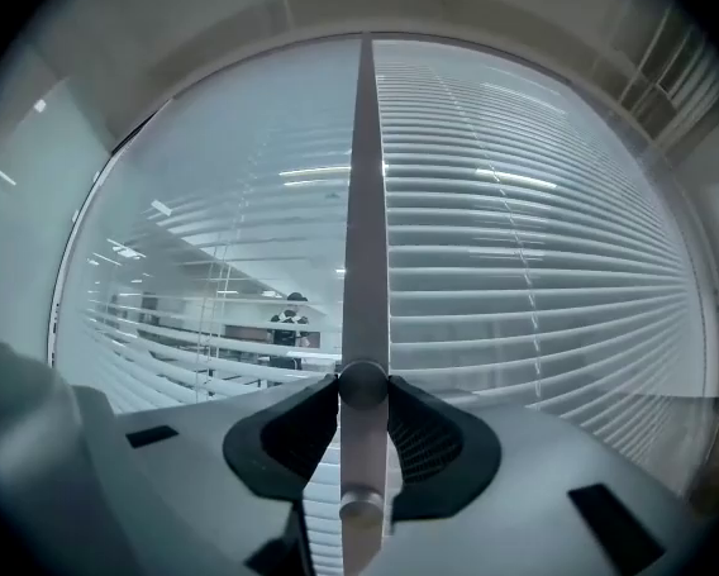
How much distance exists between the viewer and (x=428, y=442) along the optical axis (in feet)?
0.220

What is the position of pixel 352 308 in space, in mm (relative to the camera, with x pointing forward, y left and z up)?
(125, 5, -13)

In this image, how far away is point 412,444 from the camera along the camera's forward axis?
80 millimetres

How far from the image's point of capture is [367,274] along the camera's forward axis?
0.419 ft

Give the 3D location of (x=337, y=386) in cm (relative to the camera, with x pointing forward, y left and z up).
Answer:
(11.1, 1.4, -6.1)

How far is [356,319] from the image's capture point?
12.3 centimetres

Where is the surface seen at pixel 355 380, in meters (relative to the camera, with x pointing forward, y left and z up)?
(0.111, 0.003, -0.057)

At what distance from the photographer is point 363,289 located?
12.6 cm

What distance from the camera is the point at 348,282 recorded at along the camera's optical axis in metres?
0.128

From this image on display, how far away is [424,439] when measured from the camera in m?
0.070

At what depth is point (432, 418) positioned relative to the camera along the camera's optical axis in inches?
2.69

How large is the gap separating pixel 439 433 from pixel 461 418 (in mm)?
11

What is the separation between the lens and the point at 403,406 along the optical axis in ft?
0.307
